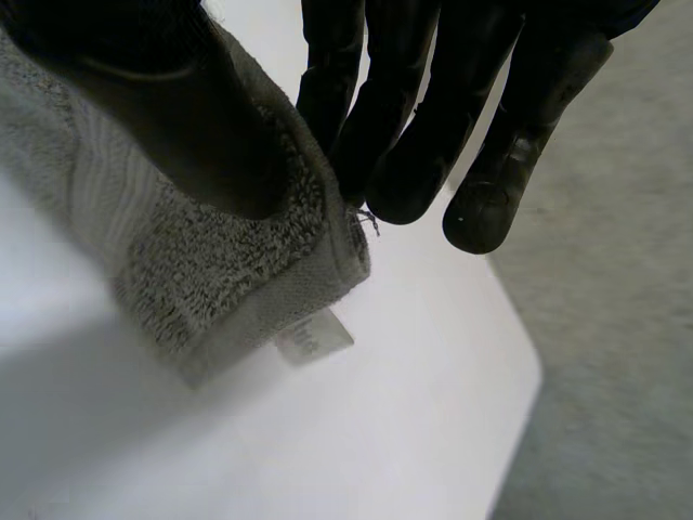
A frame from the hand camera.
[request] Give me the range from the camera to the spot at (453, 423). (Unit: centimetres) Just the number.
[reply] 46.3
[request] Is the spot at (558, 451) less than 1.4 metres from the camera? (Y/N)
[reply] Y
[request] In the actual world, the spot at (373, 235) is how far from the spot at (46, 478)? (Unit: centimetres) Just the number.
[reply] 34.5
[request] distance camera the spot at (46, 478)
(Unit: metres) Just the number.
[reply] 0.206
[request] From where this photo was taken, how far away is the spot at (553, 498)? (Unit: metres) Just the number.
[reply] 0.750
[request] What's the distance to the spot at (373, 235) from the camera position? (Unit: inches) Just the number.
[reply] 18.5
